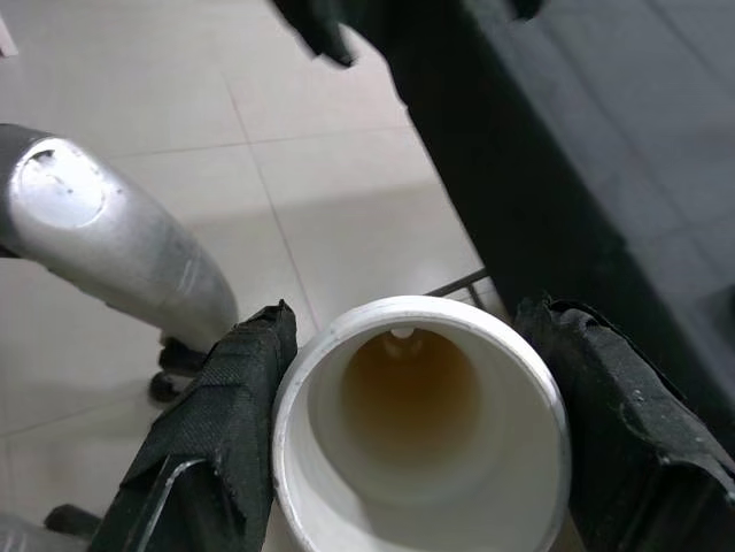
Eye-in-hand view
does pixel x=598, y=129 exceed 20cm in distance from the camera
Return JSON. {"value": true}
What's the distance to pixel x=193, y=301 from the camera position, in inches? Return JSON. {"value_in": 17.6}
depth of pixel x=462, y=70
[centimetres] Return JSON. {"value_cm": 39.2}
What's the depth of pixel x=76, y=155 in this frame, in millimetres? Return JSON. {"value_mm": 326}
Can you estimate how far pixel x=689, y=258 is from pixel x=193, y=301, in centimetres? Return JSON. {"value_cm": 41.0}
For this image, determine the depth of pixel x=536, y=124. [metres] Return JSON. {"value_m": 0.344}
